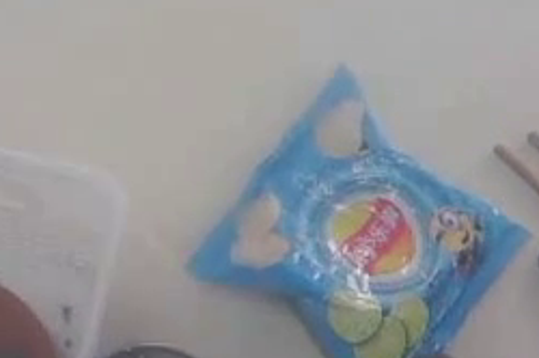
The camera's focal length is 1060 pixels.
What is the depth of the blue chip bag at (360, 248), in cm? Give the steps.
Actual size ≈ 12.1 cm
Opposite edges: (262, 164), (457, 330)
Size in pixels = √((457 - 262)² + (330 - 164)²) = 256 px
Distance from the camera = focal length × actual size / size in pixels = 1060 × 12.1 / 256 = 50.1 cm
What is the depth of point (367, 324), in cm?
47.5
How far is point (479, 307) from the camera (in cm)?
52.3
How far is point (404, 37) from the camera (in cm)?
60.1
